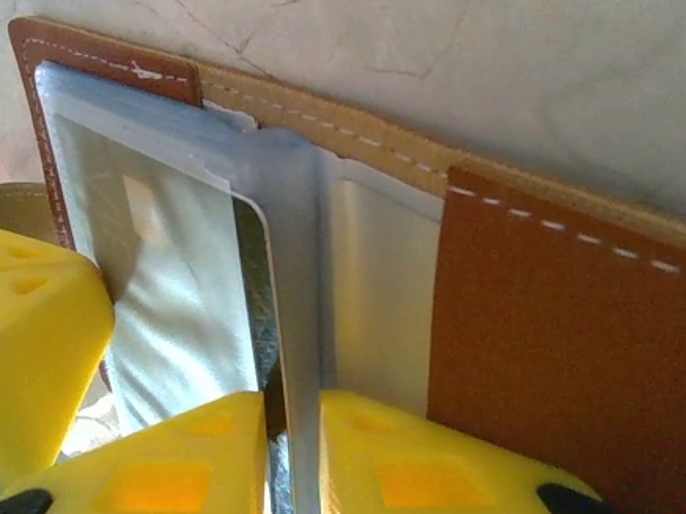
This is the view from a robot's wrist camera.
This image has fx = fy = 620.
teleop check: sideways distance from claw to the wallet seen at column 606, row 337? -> 1.1 in to the right.
